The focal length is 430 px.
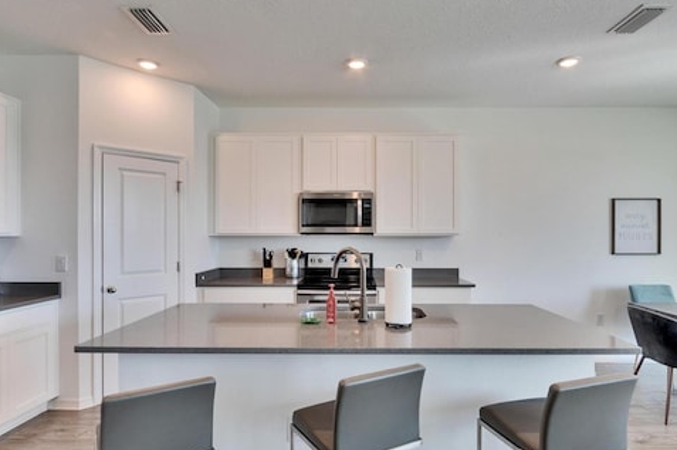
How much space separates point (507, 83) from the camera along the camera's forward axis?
368cm

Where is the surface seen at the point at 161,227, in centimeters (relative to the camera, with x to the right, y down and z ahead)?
(-146, 3, 367)

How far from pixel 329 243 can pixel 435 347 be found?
2845mm

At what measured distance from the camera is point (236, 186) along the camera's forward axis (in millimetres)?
4243

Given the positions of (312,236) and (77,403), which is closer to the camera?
(77,403)

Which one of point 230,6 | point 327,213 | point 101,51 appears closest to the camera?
point 230,6

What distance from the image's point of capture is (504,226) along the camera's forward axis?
14.5ft

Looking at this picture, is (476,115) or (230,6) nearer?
(230,6)

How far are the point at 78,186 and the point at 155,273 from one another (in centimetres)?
86

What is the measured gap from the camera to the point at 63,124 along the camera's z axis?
10.9ft

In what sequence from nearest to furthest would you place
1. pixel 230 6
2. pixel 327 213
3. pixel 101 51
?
pixel 230 6
pixel 101 51
pixel 327 213

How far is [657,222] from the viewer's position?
14.1 ft

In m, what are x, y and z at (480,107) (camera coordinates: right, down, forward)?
(1.45, -1.19, 4.39)

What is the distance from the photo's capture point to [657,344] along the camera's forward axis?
2.99 meters

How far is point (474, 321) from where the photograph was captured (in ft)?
6.99

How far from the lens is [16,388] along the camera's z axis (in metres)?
2.88

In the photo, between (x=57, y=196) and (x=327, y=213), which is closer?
(x=57, y=196)

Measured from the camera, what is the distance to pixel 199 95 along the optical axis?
4047 millimetres

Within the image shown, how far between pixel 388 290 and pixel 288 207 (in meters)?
2.36

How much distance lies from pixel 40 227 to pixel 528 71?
3.92 meters

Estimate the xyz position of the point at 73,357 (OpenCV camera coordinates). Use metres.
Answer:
(-1.95, 0.97, 3.26)

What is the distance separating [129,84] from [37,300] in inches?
68.7

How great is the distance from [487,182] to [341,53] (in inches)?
84.7
